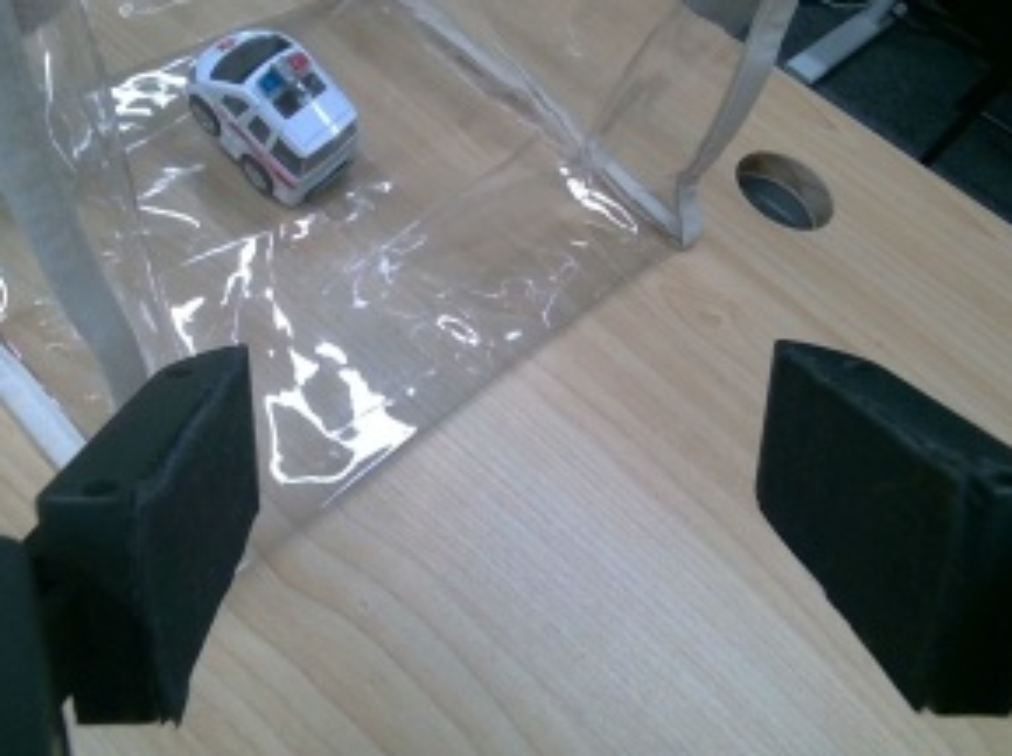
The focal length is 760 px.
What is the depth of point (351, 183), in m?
0.304
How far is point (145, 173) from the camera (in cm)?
28.7
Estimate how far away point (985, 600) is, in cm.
6.5
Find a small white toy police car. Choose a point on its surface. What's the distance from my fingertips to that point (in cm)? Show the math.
Where the fingertips would meet: pixel (503, 380), depth ≈ 11.2 cm
Small white toy police car: pixel (278, 113), depth ≈ 26.0 cm
Forward = object depth − fingertip depth = 26.0 − 11.2 = 14.8 cm
Right of the fingertips ≈ -6.5 cm
Down from the fingertips ≈ -8.2 cm
Distance = √(forward² + right² + down²) = √(14.8² + (-6.5)² + (-8.2)²) = 18.1 cm
